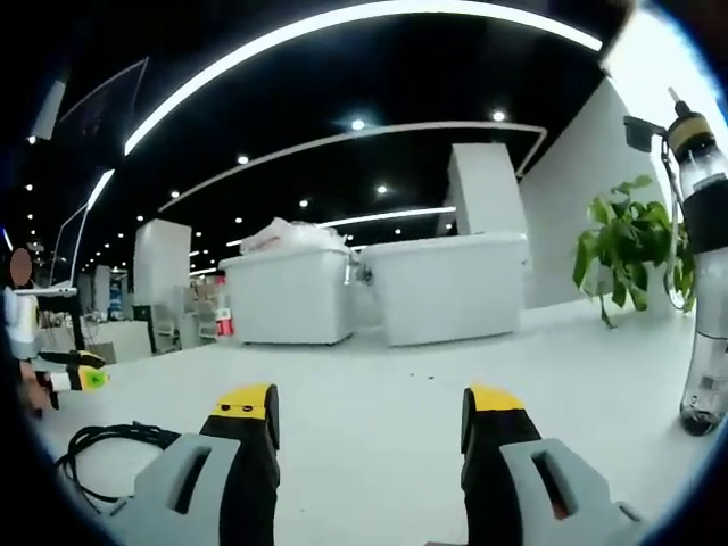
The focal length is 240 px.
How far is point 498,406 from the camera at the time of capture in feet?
0.26

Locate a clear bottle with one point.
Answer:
(705, 284)

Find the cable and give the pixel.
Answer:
(108, 455)

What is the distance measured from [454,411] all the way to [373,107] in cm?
280.4

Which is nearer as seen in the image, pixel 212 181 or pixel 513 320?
pixel 513 320

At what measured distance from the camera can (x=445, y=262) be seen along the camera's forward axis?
19.85 inches

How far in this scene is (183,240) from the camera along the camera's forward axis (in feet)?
11.78

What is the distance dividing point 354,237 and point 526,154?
374.1 centimetres

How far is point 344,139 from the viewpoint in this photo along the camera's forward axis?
253.3 cm

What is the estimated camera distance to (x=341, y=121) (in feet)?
7.81

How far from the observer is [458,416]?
0.20 m

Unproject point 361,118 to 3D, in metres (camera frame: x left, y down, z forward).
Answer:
(0.167, -1.806, 2.373)

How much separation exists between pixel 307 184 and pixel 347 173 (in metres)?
0.73

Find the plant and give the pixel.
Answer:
(626, 256)

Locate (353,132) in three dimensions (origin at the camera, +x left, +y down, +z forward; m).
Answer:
(0.259, -1.645, 2.436)

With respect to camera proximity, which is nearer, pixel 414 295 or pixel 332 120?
pixel 414 295

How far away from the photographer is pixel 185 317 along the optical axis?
8.251 feet

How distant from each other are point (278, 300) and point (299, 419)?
0.45 meters

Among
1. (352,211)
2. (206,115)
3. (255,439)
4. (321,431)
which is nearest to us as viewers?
(255,439)

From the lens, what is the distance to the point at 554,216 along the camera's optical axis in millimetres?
2656
